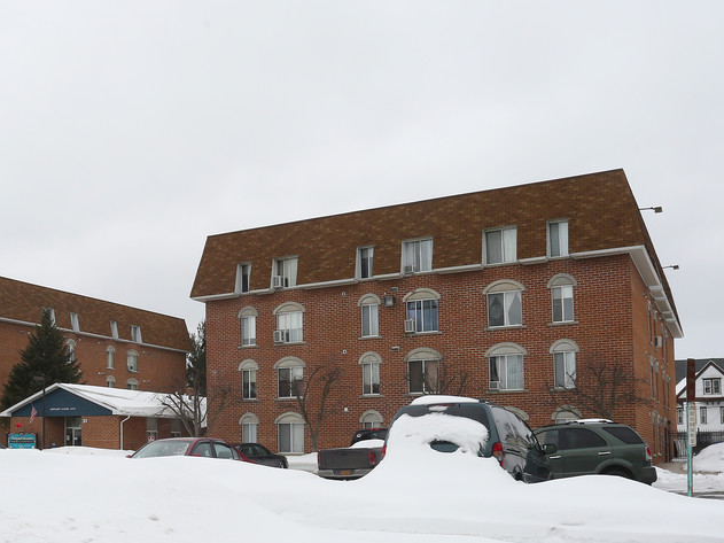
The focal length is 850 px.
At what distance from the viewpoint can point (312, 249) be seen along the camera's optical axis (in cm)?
4063

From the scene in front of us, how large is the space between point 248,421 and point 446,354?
10.4 meters

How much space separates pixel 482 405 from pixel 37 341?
1798 inches

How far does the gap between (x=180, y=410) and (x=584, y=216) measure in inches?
861

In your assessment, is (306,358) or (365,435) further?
(306,358)

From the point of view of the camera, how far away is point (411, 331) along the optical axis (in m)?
38.3

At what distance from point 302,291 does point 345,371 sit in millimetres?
4485

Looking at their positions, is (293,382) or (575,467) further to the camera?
(293,382)

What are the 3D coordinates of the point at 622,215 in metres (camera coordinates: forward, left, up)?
(34.90, -10.12, 2.16)

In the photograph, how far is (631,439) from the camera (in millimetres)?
20498

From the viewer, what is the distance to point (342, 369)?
128 ft

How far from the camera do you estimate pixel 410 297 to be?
38444 mm

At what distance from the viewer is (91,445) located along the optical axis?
4538 cm

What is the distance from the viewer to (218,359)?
138 ft

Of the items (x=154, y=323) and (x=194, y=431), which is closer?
(x=194, y=431)

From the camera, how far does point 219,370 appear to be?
41.8m

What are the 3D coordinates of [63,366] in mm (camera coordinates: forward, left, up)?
(53100, 19331, -6172)

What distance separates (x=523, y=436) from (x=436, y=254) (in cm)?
2380

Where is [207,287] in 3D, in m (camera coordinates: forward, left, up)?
(42.17, 7.80, -0.81)

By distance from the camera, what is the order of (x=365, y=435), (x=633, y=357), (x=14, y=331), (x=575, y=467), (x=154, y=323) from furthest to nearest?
(x=154, y=323), (x=14, y=331), (x=633, y=357), (x=365, y=435), (x=575, y=467)

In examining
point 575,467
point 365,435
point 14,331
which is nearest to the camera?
point 575,467

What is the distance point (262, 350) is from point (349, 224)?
7408mm

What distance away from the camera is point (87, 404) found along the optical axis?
4505 centimetres
